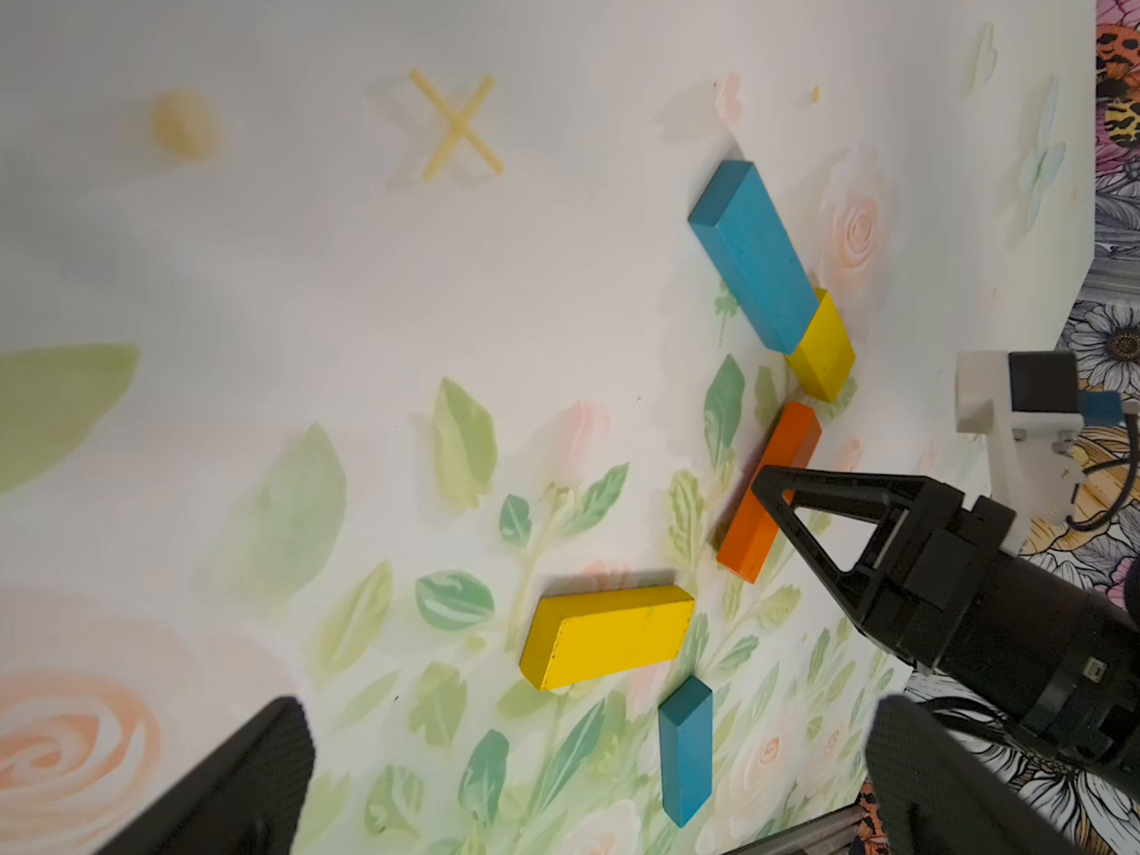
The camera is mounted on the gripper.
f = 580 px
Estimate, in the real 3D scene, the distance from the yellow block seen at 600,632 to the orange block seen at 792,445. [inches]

5

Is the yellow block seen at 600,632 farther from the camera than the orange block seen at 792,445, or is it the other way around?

orange block

